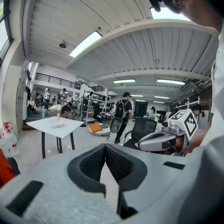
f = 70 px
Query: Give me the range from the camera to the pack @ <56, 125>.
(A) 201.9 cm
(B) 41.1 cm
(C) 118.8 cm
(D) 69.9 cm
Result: D
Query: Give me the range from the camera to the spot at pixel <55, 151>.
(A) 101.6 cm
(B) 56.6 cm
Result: A
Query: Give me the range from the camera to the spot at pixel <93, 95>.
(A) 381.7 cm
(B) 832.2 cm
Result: A
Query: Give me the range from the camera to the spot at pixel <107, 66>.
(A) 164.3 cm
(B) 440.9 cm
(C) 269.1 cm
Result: C
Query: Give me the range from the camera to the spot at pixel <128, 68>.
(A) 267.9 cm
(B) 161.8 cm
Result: A
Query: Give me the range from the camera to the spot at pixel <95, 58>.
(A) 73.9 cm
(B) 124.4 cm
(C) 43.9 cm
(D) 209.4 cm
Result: D
